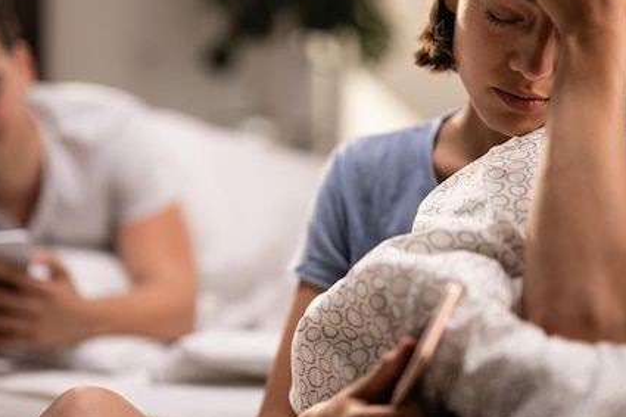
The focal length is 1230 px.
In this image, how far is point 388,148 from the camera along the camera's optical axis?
1.19 meters

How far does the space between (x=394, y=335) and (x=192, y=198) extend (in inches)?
54.1

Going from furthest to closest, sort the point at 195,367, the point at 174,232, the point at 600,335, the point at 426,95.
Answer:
the point at 426,95, the point at 174,232, the point at 195,367, the point at 600,335

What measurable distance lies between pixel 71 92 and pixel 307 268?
3.48ft

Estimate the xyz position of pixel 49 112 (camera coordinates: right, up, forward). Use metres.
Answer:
(-0.43, 0.16, 2.00)

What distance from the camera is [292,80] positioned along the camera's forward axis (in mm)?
4815

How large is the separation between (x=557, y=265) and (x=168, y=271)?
1.20 meters

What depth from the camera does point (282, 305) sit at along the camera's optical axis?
2.00 meters

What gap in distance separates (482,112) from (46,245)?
3.74 ft

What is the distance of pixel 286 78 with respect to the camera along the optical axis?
483cm

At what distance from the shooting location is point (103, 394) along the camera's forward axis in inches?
35.5

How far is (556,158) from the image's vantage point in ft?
2.57

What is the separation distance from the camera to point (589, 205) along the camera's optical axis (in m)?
0.76

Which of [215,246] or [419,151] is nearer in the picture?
[419,151]

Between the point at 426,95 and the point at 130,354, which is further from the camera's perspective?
the point at 426,95

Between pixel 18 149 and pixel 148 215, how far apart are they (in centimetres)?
23

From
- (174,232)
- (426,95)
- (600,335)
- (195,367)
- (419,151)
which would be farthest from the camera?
(426,95)

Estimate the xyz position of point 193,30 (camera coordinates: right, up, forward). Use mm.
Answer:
(-482, 720, 4972)

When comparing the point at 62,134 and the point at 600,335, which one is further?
the point at 62,134

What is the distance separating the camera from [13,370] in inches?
67.5

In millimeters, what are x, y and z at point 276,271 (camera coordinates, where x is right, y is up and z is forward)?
(-65, -111, 2161)

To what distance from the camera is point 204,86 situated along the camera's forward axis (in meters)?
4.99

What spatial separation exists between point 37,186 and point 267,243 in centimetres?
43
